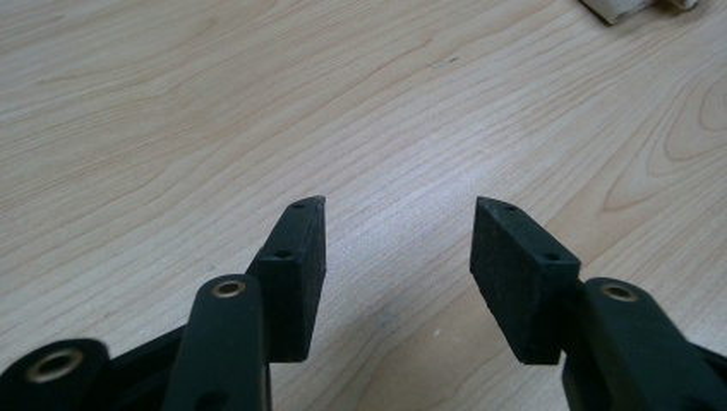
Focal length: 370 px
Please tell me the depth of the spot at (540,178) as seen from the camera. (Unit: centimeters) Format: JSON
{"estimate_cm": 16.1}
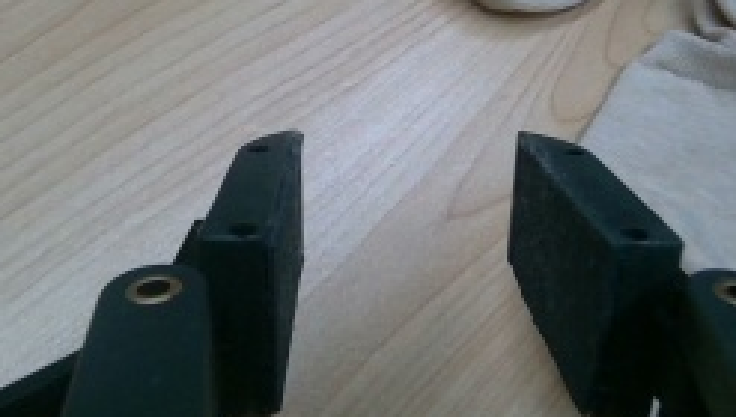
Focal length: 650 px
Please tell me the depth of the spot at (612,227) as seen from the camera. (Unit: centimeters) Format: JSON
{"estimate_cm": 7.9}
